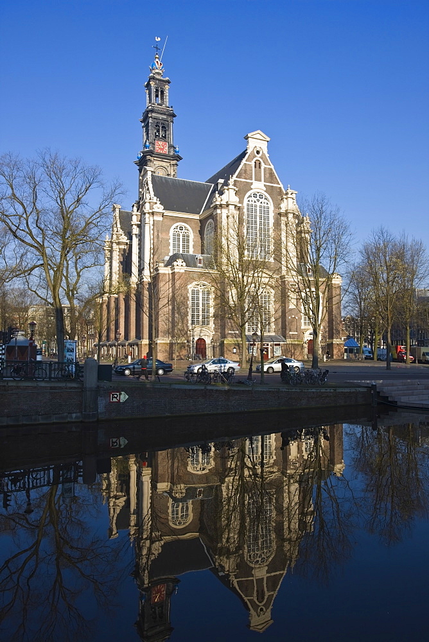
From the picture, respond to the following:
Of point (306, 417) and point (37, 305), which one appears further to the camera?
point (37, 305)

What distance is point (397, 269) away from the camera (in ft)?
156

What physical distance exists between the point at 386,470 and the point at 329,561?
6267 millimetres

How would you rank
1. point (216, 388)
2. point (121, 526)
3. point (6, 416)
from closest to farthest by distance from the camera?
point (121, 526) < point (6, 416) < point (216, 388)

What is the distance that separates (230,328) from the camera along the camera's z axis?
55.1m

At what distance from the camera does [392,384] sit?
27984 millimetres

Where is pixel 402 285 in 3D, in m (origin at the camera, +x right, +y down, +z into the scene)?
(19.94, -3.77, 50.09)

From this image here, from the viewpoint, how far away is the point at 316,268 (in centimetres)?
3741

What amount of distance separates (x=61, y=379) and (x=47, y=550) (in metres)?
12.7

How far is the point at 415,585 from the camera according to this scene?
723 centimetres

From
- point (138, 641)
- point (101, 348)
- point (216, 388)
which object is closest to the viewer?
point (138, 641)

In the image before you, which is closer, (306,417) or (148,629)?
(148,629)

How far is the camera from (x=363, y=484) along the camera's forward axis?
1244 cm

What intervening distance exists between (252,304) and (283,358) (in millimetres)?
6842

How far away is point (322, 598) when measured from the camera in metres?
6.88

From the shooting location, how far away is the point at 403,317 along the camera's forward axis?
190 ft

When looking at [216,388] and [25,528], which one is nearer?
[25,528]

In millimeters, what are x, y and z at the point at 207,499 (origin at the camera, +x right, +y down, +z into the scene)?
(-177, 4267, 11336)

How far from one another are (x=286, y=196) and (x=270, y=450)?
48561 mm

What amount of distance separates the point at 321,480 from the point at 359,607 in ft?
20.7

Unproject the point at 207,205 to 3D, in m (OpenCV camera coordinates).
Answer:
(-0.92, -15.78, 64.81)

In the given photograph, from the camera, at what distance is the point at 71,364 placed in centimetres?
2212

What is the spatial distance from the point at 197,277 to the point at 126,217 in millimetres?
28798
